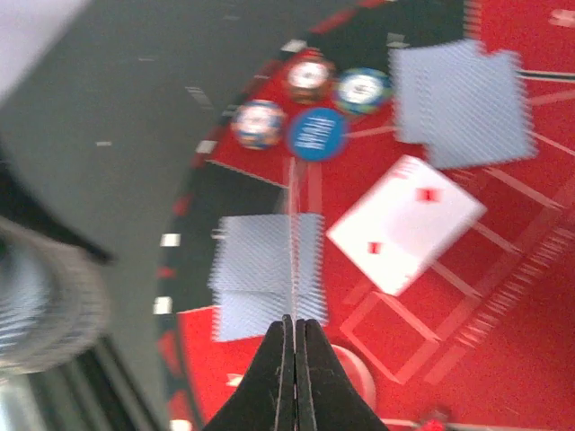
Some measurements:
the spot at column 224, row 224 further than 18 cm from cam
Answer:
yep
the spot at column 101, row 101 further than 90 cm from cam
Answer:
nope
the spot at column 112, row 398 further than 20 cm from cam
Answer:
yep
the spot at column 101, row 120 further than 20 cm from cam
Answer:
yep
the spot at column 475, row 200 further than 10 cm from cam
Answer:
yep
